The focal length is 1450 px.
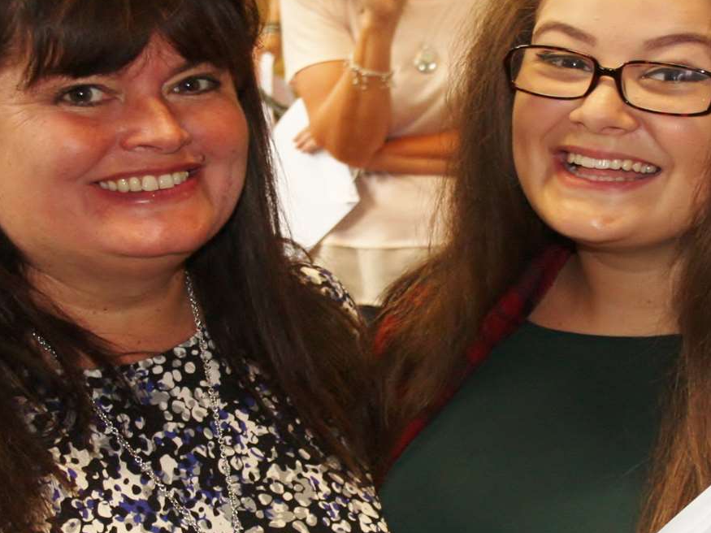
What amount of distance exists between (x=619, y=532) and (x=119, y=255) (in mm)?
658

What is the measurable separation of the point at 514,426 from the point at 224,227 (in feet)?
1.58

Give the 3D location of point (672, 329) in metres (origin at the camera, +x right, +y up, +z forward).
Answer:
(0.40, -0.08, 1.81)

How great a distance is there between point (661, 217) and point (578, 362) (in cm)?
25

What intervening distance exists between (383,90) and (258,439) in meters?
1.19

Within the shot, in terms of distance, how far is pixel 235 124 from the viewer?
177 centimetres

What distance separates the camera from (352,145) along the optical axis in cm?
287

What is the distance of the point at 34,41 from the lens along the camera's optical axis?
1.62 m

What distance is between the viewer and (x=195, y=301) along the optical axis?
76.0 inches

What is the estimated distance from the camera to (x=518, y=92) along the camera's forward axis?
72.4 inches

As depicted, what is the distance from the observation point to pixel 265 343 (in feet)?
6.32

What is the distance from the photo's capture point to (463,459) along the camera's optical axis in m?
1.83

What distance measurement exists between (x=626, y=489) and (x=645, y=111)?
442 millimetres

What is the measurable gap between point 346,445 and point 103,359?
0.34 meters

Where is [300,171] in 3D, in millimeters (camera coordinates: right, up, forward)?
(-112, 192, 2969)

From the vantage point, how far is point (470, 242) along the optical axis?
2.03 metres

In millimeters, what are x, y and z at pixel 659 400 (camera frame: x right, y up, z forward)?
(369, -163, 1748)

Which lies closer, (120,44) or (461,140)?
(120,44)

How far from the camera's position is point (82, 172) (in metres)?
1.65

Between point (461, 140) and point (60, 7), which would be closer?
point (60, 7)
